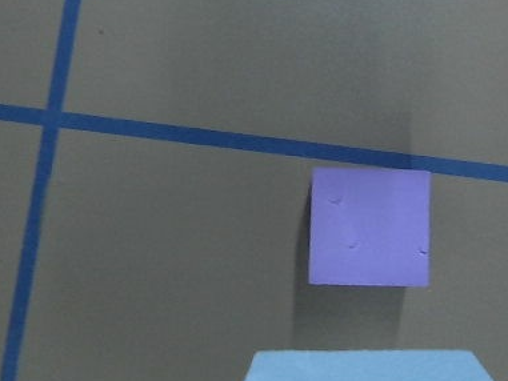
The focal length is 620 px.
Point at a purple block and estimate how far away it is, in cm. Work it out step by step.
Location: (368, 211)
Edge pixels: (311, 225), (429, 228)
Size in pixels = sqrt((429 - 311)^2 + (228 - 225)^2) = 118 px
Actual size: about 5.4 cm
Depth = focal length * actual size / size in pixels = 620 * 5.4 / 118 = 28.4 cm
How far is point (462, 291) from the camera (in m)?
0.340
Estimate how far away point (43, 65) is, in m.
0.344
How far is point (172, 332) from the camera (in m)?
0.338
